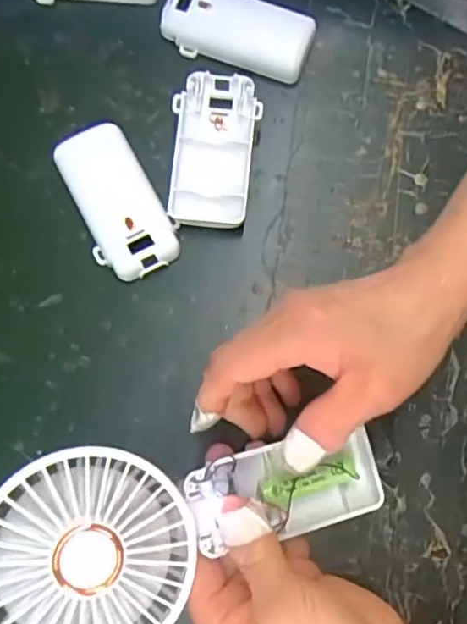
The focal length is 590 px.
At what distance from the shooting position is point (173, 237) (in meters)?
0.352

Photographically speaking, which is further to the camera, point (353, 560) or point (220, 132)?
point (220, 132)

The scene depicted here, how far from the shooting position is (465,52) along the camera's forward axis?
387mm

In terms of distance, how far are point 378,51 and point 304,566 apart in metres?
0.318

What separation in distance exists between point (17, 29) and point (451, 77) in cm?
28.0

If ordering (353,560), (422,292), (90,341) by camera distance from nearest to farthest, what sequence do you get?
(422,292)
(353,560)
(90,341)

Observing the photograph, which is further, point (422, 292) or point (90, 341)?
point (90, 341)

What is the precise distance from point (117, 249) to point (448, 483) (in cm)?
23.0

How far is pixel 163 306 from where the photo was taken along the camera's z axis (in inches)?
13.74

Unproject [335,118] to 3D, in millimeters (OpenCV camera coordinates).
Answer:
(65, -121, 380)

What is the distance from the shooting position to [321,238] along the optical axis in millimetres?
360

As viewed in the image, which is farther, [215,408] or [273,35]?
[273,35]

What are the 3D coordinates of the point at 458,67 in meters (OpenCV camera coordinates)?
(0.145, -0.156, 0.386)

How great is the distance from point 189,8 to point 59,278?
0.615 ft

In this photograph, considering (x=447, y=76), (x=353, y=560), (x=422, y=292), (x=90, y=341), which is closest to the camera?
(x=422, y=292)

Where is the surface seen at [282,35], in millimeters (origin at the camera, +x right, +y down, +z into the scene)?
(32, -174, 389)

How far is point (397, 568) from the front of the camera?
12.04 inches

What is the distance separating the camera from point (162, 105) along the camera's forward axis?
15.19 inches

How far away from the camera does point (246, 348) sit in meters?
0.258

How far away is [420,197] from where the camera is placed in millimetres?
362

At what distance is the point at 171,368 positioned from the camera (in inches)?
13.44

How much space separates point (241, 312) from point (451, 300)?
0.429ft

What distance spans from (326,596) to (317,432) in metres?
0.068
